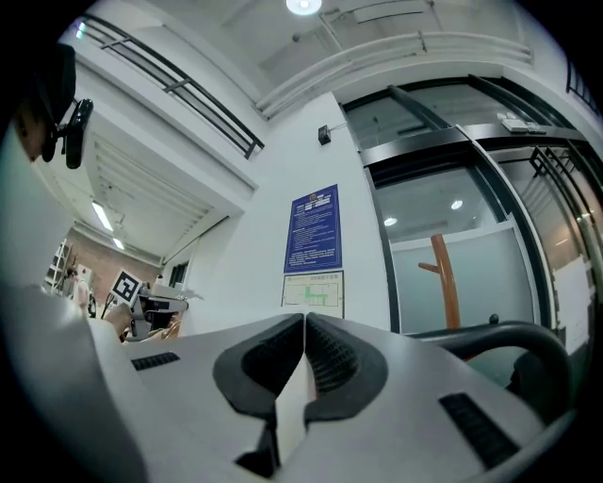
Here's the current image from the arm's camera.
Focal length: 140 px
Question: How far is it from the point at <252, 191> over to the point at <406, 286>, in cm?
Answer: It's about 150cm.

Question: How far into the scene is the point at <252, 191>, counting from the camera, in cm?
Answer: Estimated at 136cm.

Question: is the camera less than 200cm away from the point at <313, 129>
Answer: yes

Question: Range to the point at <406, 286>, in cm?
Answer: Depth: 68cm.

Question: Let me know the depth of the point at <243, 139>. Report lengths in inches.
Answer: 63in, roughly.

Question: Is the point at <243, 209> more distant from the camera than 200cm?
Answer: no

